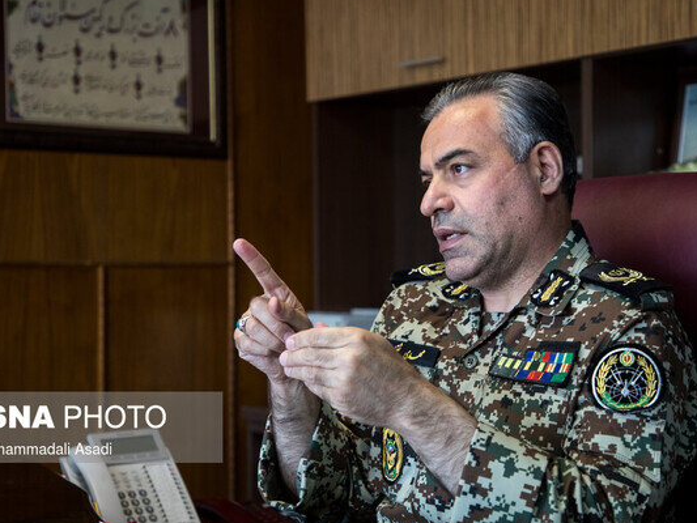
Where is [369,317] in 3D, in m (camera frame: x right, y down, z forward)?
(0.06, 0.17, 2.84)

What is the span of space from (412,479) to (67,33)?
2.24 m

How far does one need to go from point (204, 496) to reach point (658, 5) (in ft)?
7.34

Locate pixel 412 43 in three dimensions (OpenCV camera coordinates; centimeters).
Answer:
(21, -72, 313)

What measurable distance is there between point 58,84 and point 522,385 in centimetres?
224

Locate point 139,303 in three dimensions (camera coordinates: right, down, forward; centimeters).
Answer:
(-74, 15, 331)

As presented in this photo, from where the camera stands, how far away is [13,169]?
3.06m

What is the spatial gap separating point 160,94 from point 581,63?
147 centimetres

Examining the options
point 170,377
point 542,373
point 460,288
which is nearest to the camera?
point 542,373

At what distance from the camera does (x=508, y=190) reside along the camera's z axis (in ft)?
5.04

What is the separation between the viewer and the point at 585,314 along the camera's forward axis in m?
1.42

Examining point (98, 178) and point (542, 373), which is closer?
point (542, 373)

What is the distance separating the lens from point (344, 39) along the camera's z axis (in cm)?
339

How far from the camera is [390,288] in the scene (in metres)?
3.77

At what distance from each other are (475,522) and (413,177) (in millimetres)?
2630

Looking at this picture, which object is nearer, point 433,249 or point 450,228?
point 450,228

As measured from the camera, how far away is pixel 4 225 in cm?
304

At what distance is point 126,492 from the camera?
1757 millimetres

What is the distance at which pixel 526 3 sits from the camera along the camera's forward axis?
2794mm

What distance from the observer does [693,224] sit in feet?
4.89

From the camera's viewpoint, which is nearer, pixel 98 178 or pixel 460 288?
pixel 460 288

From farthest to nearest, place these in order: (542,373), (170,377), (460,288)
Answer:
(170,377) → (460,288) → (542,373)

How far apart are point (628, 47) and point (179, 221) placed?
5.41ft
